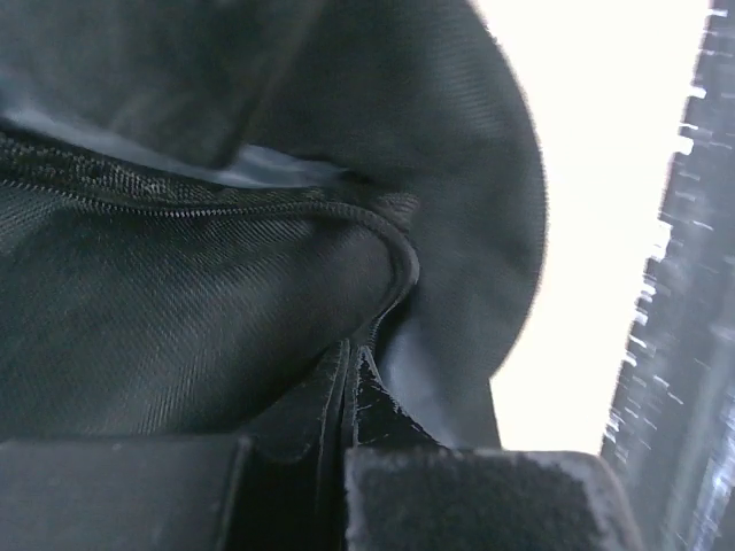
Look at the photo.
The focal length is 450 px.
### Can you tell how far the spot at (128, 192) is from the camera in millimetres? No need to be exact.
Approximately 144 mm.

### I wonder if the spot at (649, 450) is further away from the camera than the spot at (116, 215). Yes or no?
Yes

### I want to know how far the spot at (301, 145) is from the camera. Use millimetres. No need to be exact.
That's 154 mm.

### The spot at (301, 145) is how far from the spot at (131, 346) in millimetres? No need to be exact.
Estimated: 85 mm.

